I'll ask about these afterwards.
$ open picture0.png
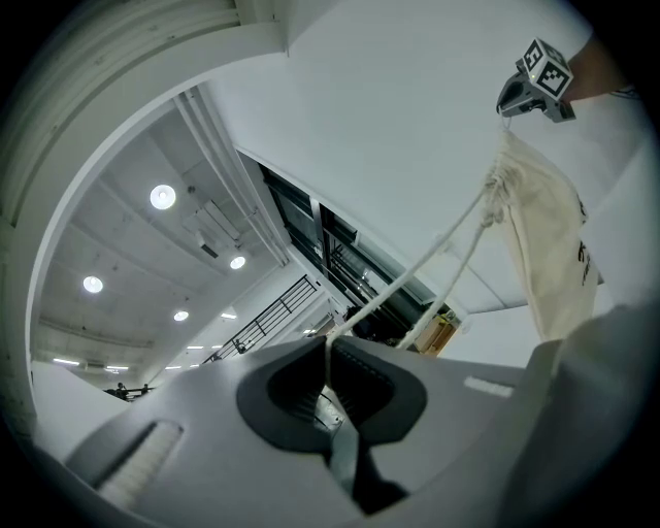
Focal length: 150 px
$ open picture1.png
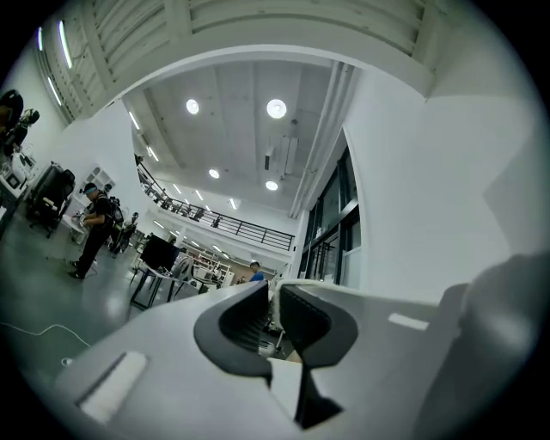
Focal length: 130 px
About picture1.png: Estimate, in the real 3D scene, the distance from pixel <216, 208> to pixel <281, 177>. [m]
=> Around 5.26 m.
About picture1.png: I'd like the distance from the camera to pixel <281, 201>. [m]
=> Around 7.68 m.
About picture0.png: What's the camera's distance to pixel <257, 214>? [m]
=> Around 4.38 m.
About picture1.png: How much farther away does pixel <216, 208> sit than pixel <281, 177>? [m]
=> Around 2.74 m deeper.
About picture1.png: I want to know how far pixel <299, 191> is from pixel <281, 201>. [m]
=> It's about 2.19 m.
